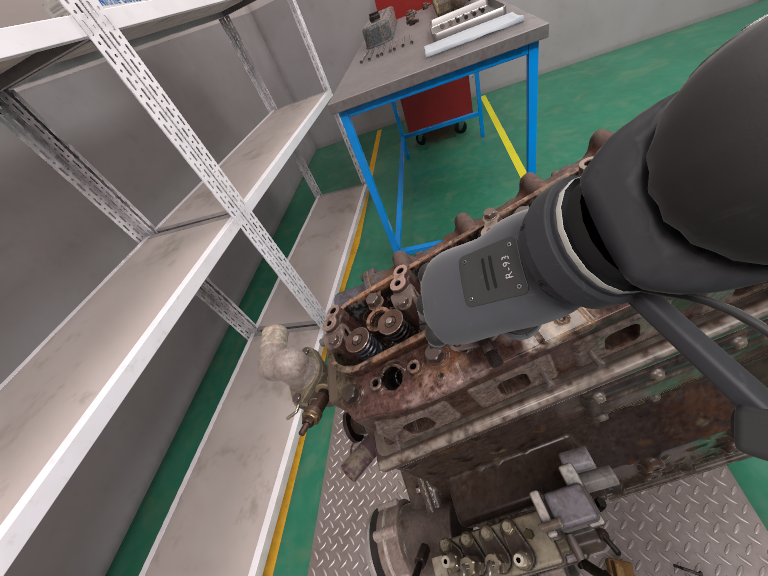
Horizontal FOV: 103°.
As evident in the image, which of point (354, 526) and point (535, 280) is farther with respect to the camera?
point (354, 526)

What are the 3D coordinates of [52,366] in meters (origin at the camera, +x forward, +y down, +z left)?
(0.683, 0.174, 0.734)

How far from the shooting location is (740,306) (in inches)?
12.40

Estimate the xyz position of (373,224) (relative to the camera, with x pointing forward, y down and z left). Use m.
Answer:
(1.849, -0.381, 0.063)

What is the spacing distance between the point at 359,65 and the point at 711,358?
4.496 ft

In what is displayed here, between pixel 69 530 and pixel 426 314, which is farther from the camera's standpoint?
pixel 69 530

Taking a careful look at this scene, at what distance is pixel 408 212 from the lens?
5.953 ft

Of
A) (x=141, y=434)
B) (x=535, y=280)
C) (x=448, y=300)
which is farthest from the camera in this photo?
(x=141, y=434)

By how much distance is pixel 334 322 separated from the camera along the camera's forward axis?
42.8cm

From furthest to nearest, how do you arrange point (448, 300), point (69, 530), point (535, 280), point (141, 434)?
point (141, 434) → point (69, 530) → point (448, 300) → point (535, 280)

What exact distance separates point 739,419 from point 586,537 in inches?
15.10

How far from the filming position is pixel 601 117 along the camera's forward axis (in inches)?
72.27

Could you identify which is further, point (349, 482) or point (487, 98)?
point (487, 98)

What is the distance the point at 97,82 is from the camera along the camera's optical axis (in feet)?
3.983

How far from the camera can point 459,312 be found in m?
0.198

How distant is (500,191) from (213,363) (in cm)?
170.5

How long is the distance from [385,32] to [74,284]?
151.3 cm

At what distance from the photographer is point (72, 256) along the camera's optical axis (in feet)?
3.406

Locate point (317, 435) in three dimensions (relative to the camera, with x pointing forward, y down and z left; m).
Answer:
(1.063, 0.508, 0.229)

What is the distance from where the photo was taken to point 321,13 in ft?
7.782

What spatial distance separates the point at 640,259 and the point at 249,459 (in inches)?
48.02

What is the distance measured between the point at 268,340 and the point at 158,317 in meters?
0.360

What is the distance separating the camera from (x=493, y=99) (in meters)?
2.539
